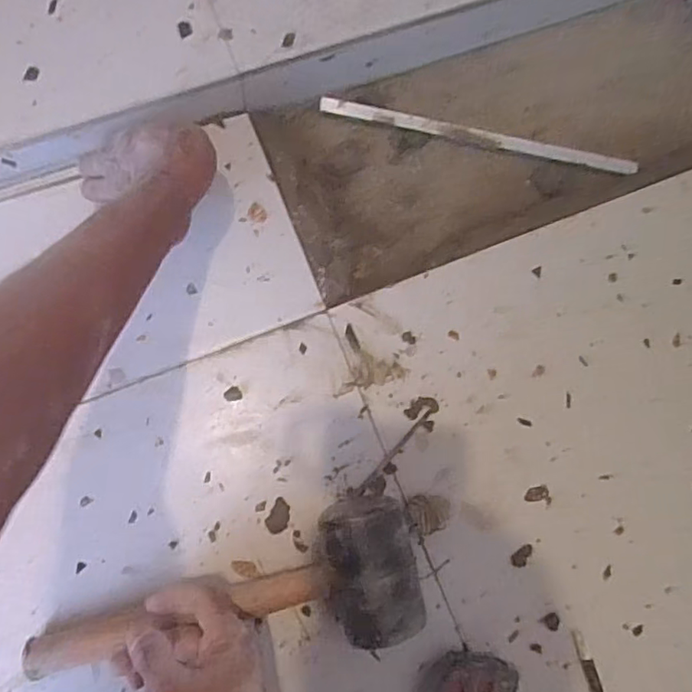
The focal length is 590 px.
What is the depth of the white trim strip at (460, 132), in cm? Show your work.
Endpoints: (319, 103), (637, 171)
Actual size ≈ 31.5 cm
Apparent size = √((637 - 319)² + (171 - 103)²) = 325 px
Depth = focal length · actual size / apparent size = 590 · 31.5 / 325 = 57.2 cm
